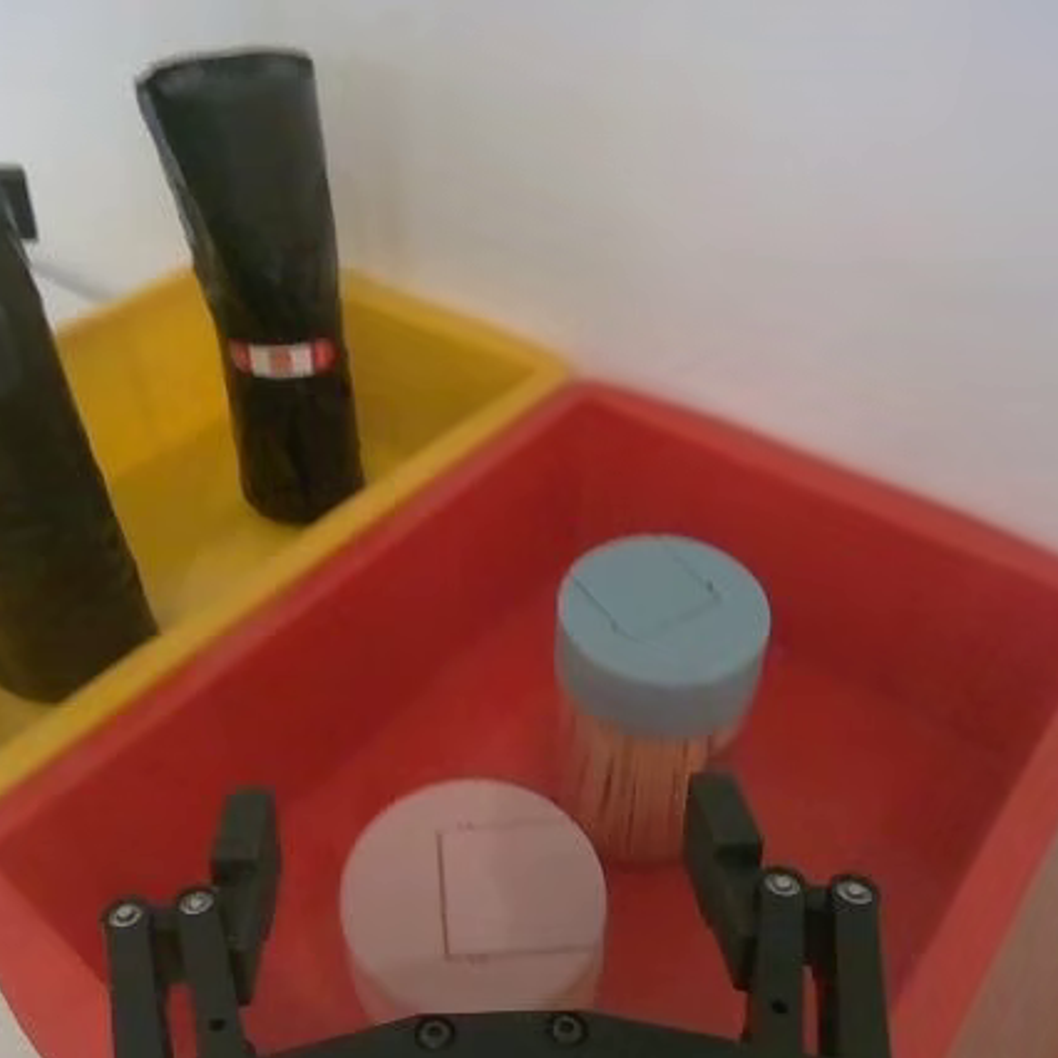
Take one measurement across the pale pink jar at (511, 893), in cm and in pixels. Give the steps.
Physical size ≈ 4.8 cm
Endpoints: (340, 905), (605, 887)
Apparent size = sqrt((605 - 340)^2 + (905 - 887)^2) = 266 px
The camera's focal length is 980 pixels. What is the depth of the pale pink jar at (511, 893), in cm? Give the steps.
Distance = focal length * physical size / apparent size = 980 * 4.8 / 266 = 17.7 cm
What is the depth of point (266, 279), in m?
0.297
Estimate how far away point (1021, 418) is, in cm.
25.0
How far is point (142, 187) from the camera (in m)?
0.442
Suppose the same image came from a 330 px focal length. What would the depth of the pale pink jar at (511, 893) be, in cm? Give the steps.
Distance = focal length * physical size / apparent size = 330 * 4.8 / 266 = 6.0 cm
